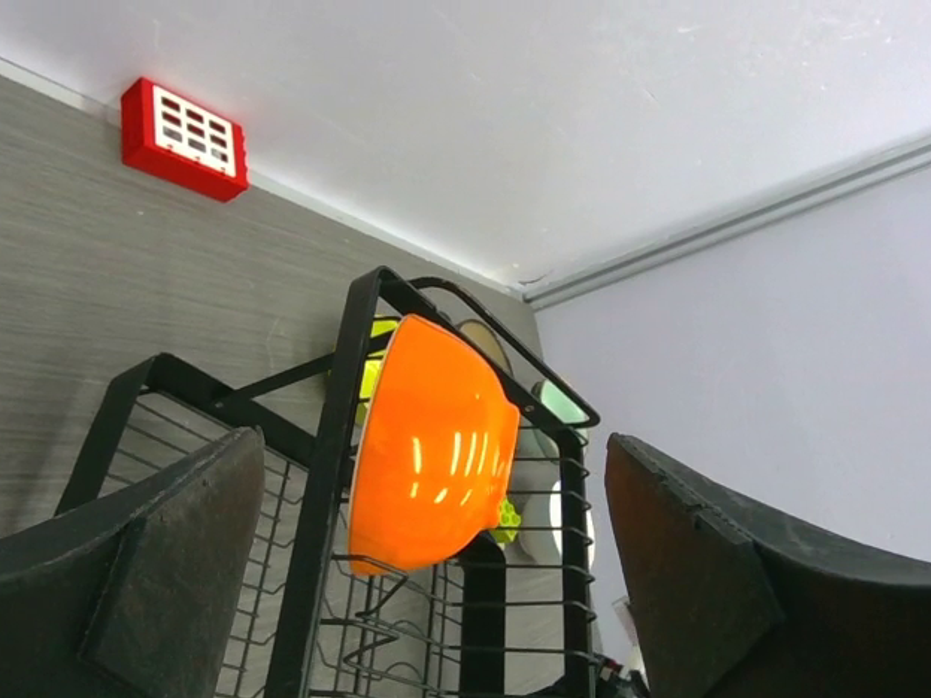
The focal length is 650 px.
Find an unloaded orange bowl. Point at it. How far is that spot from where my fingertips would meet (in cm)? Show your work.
Where the fingertips would meet: pixel (432, 439), depth ≈ 14.9 cm
Unloaded orange bowl: pixel (440, 425), depth ≈ 25.5 cm
Forward = object depth − fingertip depth = 25.5 − 14.9 = 10.6 cm
Right of the fingertips ≈ 0.2 cm
Down from the fingertips ≈ 0.7 cm
Total distance = √(forward² + right² + down²) = √(10.6² + 0.2² + 0.7²) = 10.6 cm
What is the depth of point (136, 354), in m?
0.46
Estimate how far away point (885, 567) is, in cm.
6.6
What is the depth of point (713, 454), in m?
0.89
